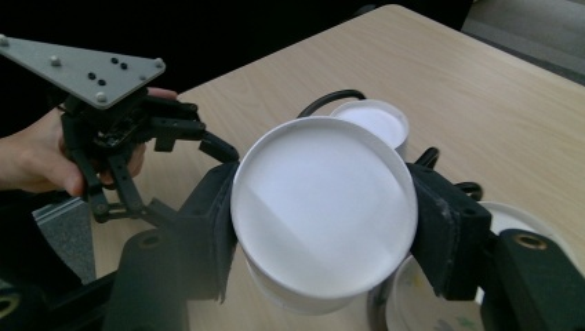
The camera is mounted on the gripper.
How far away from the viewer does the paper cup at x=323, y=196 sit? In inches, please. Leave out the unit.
3.3
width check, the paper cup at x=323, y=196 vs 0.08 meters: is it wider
nope
